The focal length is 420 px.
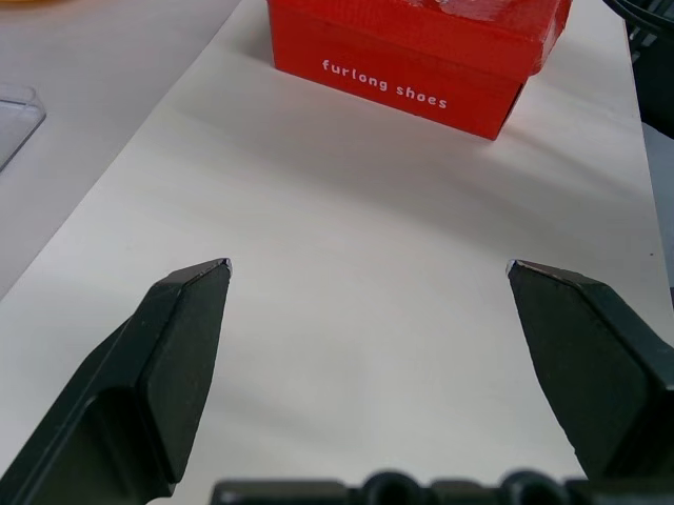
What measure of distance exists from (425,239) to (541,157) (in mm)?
126

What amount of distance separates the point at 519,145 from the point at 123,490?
0.33m

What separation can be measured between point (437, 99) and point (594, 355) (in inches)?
10.59

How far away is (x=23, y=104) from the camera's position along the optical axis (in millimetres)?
313

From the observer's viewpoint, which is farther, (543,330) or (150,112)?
(150,112)

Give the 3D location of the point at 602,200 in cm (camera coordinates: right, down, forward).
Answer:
(18.9, -3.8, 29.0)

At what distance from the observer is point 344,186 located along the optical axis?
282mm

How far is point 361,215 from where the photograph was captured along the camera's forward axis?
269mm

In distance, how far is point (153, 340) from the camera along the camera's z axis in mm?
64

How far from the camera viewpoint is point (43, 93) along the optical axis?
321 mm

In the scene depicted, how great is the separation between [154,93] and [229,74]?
2.42 inches

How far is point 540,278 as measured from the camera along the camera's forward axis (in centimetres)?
8.7

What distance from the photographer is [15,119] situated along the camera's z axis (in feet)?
1.00

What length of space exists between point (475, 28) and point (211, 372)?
25.9cm

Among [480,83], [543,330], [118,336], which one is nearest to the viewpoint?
[118,336]

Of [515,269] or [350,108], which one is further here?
[350,108]

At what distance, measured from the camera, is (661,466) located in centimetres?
6.1

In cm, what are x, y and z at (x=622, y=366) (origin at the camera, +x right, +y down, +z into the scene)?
(4.5, 1.8, 6.3)

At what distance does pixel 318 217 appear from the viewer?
0.27 m

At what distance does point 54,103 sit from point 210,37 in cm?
14.1

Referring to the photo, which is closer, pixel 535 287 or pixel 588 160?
pixel 535 287

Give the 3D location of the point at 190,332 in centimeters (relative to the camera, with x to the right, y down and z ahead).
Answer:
(-2.6, 1.4, 7.4)

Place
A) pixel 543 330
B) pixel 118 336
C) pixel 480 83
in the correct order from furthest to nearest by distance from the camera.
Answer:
1. pixel 480 83
2. pixel 543 330
3. pixel 118 336
